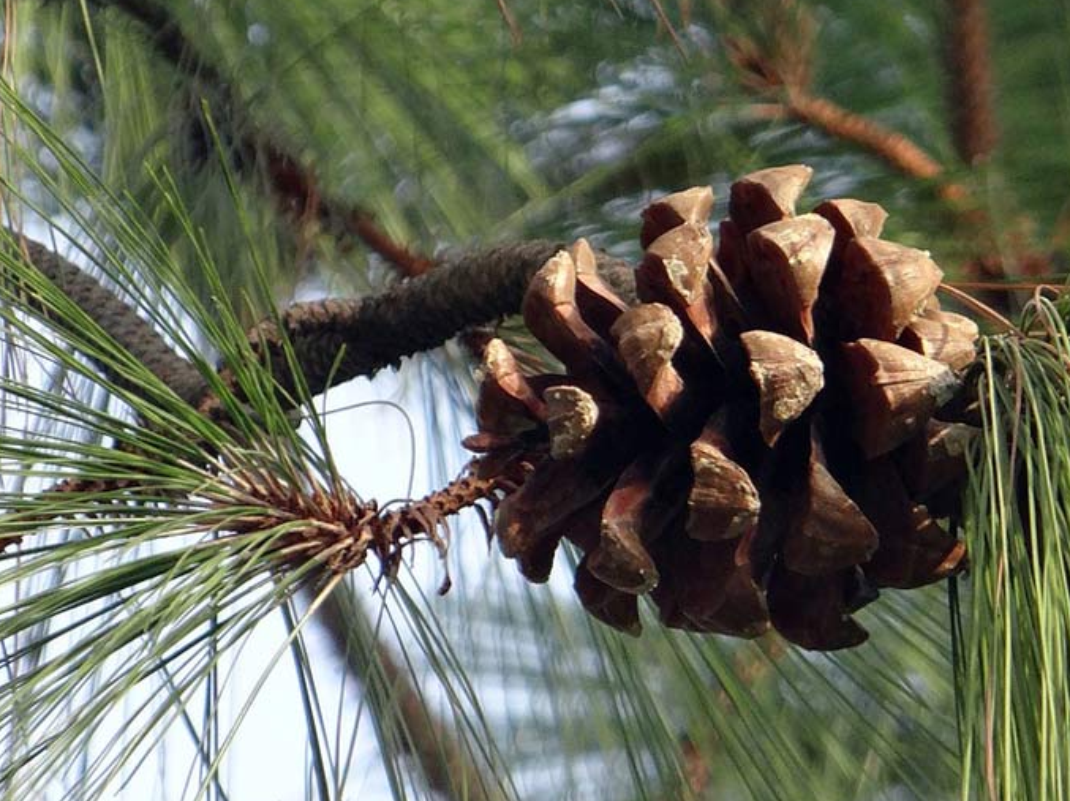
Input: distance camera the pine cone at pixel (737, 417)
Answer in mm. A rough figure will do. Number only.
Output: 521
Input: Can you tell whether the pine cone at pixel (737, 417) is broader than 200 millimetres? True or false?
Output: false
